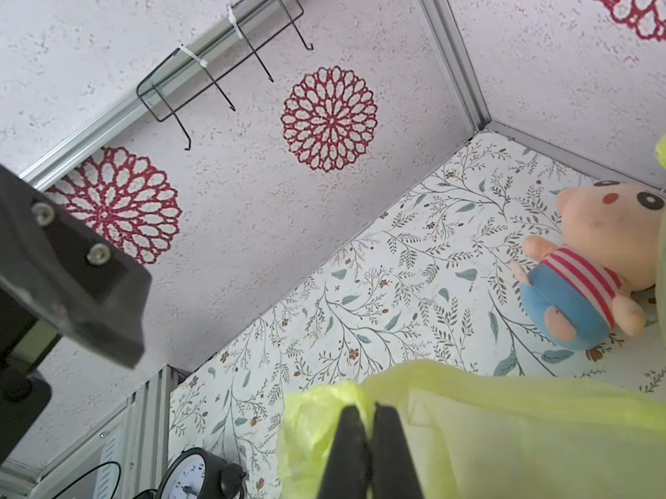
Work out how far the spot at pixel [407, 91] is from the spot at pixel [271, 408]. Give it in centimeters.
It's about 52.5 cm.
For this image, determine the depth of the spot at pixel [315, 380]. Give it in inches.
23.0 in, roughly.
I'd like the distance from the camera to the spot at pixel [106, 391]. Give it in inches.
About 31.6 in from the camera.
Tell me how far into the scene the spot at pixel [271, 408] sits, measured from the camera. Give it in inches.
It's roughly 23.7 in from the lens.
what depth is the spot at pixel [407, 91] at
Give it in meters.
I'd say 0.691 m.
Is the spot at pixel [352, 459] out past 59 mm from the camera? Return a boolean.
True
